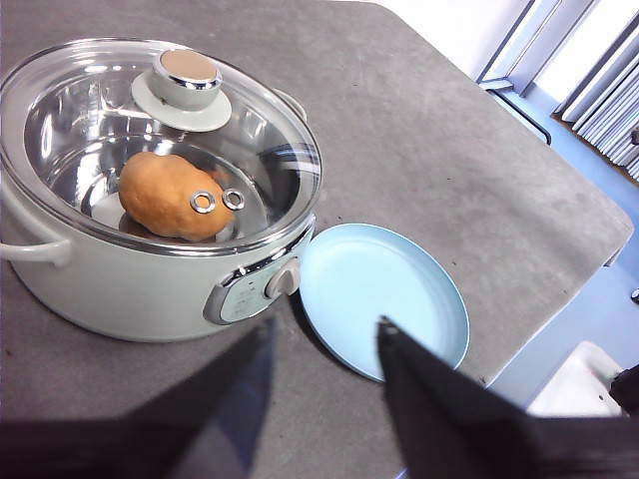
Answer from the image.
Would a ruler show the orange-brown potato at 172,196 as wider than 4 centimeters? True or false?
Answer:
true
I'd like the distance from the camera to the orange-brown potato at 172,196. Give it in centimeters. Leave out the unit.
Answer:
35.1
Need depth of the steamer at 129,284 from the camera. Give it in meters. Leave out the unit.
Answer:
0.304
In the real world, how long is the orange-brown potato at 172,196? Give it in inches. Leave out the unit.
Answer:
3.5
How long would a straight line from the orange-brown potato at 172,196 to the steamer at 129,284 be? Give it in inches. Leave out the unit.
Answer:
3.2
